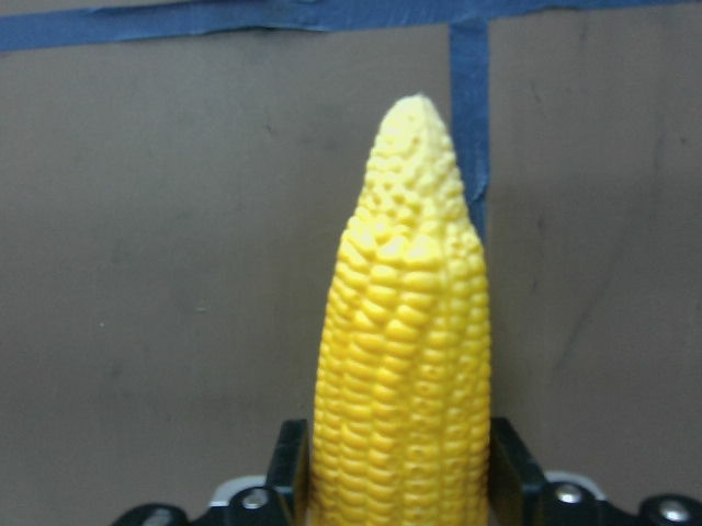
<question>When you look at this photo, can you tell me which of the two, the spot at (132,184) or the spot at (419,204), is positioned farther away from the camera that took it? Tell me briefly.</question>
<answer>The spot at (132,184) is farther.</answer>
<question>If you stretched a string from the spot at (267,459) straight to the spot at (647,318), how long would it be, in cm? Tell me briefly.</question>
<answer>My estimate is 13.1 centimeters.</answer>
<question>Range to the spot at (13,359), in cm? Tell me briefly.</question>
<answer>Its depth is about 18.8 centimeters.</answer>
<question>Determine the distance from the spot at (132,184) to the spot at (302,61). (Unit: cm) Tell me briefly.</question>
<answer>I get 6.8 centimeters.</answer>
